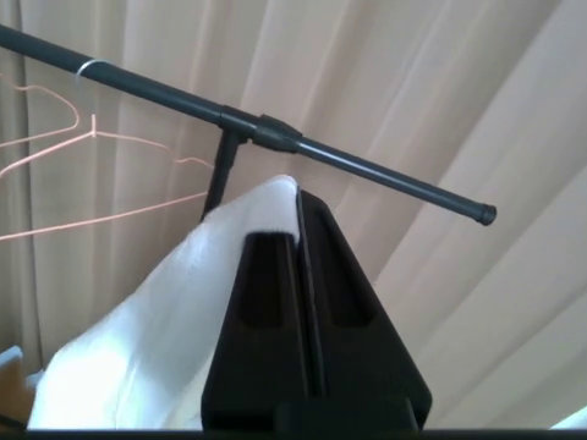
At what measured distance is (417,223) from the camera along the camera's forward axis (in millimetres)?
786

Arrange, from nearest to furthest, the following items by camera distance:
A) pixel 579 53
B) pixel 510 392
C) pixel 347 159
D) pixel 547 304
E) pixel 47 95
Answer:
pixel 347 159, pixel 579 53, pixel 47 95, pixel 547 304, pixel 510 392

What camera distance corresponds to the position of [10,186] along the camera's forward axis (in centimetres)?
88.6

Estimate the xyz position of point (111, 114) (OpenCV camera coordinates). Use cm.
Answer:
(-34.5, -20.1, 72.8)

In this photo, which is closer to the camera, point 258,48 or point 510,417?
point 258,48

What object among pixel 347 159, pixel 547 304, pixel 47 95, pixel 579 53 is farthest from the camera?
pixel 547 304

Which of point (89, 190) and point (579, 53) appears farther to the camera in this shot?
point (89, 190)

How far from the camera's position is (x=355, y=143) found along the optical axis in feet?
2.343

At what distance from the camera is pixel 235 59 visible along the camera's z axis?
659 millimetres

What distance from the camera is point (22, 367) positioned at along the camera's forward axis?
1.185m

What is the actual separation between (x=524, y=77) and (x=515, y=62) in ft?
0.087

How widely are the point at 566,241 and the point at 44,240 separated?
1098mm

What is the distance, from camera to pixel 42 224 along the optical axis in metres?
0.869

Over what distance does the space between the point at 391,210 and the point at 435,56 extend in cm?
28.0

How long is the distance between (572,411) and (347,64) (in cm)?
102.4

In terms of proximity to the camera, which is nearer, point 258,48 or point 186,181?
point 258,48

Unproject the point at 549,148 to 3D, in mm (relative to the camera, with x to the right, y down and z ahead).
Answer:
(413, -116, 677)

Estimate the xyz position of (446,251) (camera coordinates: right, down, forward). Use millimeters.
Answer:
(303, 62, 817)

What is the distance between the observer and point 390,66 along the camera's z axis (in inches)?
25.22

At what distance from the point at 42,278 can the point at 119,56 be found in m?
0.622

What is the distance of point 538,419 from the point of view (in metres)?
1.094

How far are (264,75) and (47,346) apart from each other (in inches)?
41.10

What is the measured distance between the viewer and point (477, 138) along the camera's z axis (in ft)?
2.240
